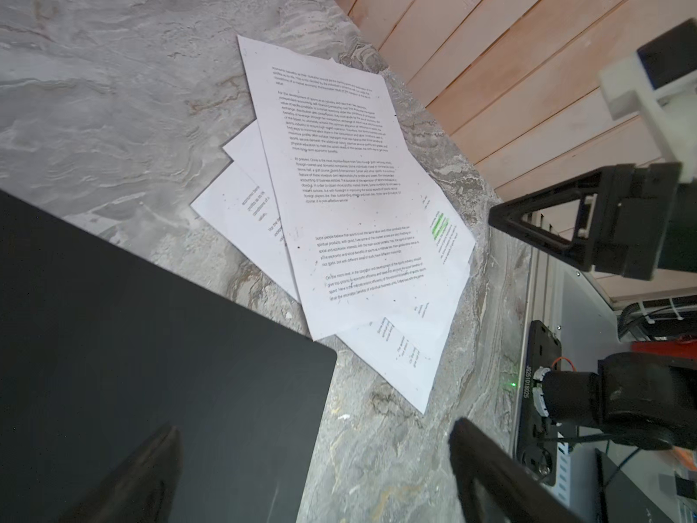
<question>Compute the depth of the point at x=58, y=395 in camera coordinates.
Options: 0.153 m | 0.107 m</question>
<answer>0.153 m</answer>
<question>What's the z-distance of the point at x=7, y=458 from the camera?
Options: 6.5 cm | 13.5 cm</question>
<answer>13.5 cm</answer>
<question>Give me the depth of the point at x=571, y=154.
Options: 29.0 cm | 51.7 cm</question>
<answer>51.7 cm</answer>
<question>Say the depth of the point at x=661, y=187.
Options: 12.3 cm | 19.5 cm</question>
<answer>19.5 cm</answer>
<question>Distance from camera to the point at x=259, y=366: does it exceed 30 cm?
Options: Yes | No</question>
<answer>No</answer>
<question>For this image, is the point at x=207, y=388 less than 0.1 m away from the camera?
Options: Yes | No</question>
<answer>No</answer>
